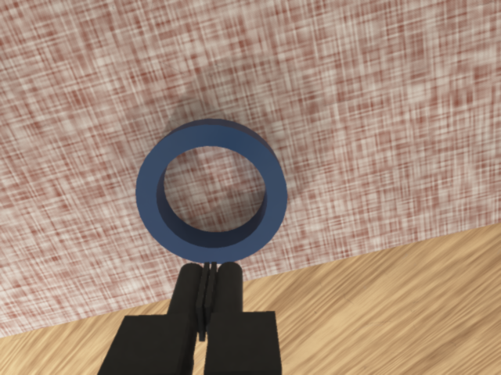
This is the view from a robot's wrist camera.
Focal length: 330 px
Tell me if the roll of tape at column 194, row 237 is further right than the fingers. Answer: no
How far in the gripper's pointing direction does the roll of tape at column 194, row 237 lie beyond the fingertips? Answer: 9.8 centimeters
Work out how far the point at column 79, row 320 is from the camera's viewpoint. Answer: 29.5 centimeters
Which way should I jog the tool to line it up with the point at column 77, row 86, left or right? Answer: left
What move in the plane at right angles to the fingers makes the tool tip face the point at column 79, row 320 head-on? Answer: 13.3 centimeters left, then 12.7 centimeters down
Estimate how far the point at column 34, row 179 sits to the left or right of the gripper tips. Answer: 14.0 centimeters left
